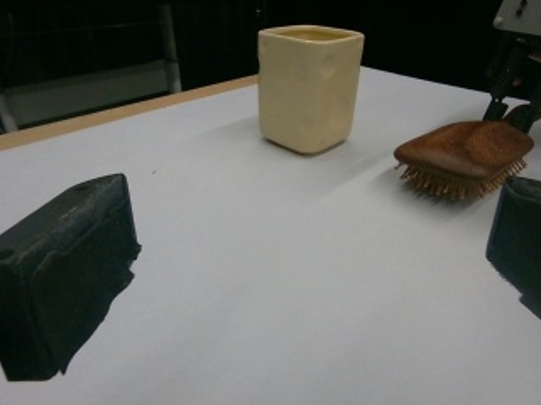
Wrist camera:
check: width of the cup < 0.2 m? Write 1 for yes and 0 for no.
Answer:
1
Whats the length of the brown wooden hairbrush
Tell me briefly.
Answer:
From one end to the other, the brown wooden hairbrush is roughly 0.112 m.
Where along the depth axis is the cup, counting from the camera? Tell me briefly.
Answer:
Seen from the camera, the cup lies at a depth of 0.314 m.
